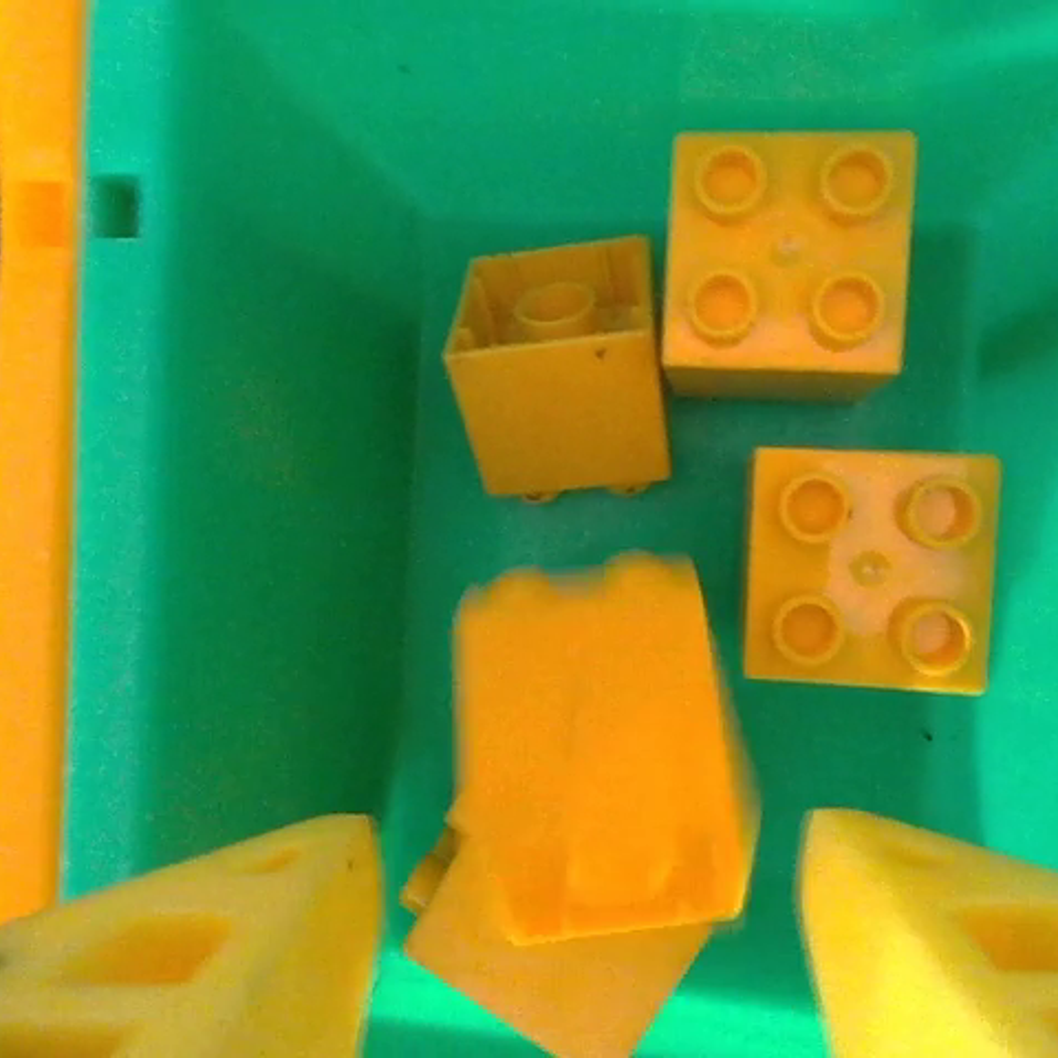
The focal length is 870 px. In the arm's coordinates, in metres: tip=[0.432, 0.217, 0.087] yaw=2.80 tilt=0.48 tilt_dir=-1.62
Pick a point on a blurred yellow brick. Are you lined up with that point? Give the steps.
Blurred yellow brick: at (596, 750)
Where the gripper would land: (612, 795)
Gap right in the image ≈ -0.002 m
Gap up in the image ≈ 0.007 m
Image right, in the arm's axes = (cos(yaw), sin(yaw)) = (cos(2.80), sin(2.80)) = (-0.942, 0.335)
Image up, in the arm's axes = (-sin(yaw), cos(yaw)) = (-0.335, -0.942)
Move = gap right · image right + gap up · image up = -0.002 · (-0.942, 0.335) + 0.007 · (-0.335, -0.942) = (0.000, -0.007) m
Target = tip + move = (0.432, 0.217) + (0.000, -0.007) = (0.432, 0.210) m
Distance to move = √(0.000² + (-0.007)²) = 0.007 m
Lined up (within 0.02 m)? 0.007 < 0.02, so yes
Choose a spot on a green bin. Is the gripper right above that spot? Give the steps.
Green bin: at (232, 508)
Where the gripper would land: (612, 795)
Gap right in the image ≈ -0.048 m
Gap up in the image ≈ 0.039 m
Image right, in the arm's axes = (cos(yaw), sin(yaw)) = (cos(2.80), sin(2.80)) = (-0.942, 0.335)
Image up, in the arm's axes = (-sin(yaw), cos(yaw)) = (-0.335, -0.942)
Move = gap right · image right + gap up · image up = -0.048 · (-0.942, 0.335) + 0.039 · (-0.335, -0.942) = (0.032, -0.053) m
Target = tip + move = (0.432, 0.217) + (0.032, -0.053) = (0.464, 0.164) m
Distance to move = √(0.032² + (-0.053)²) = 0.062 m
Lined up (within 0.02 m)? 0.062 ≥ 0.02, so no
